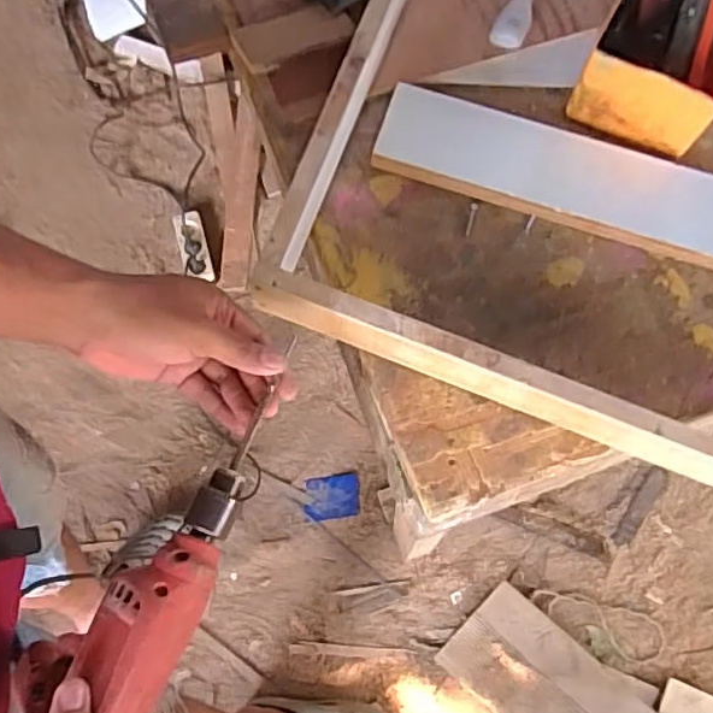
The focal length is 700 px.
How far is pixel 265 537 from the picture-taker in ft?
4.321

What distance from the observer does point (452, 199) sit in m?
0.661

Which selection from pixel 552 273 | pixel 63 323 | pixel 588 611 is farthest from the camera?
pixel 588 611

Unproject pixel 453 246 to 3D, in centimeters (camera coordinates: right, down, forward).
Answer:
(8.6, -8.9, 64.2)

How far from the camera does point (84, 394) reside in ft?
4.815

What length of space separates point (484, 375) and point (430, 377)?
2.16 inches

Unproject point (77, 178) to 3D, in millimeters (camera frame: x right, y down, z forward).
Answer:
(-625, -375, 1662)

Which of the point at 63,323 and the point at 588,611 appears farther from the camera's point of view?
the point at 588,611

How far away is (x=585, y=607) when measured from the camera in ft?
4.095

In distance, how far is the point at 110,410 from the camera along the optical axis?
4.773 ft

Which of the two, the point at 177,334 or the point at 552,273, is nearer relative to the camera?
the point at 177,334

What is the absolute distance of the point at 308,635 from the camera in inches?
48.35

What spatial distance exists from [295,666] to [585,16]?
3.488 ft

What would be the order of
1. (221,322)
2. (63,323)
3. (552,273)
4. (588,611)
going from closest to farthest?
(63,323) → (221,322) → (552,273) → (588,611)

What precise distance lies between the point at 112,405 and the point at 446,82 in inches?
40.25

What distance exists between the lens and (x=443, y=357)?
55.2 centimetres

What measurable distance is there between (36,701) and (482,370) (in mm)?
414

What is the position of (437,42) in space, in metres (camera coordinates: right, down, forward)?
(0.077, -0.284, 0.717)

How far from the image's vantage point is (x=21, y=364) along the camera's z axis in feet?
4.884

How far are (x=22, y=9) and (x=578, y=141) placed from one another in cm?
156.0

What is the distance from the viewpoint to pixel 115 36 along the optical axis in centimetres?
175.6

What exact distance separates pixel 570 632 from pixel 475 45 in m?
0.993
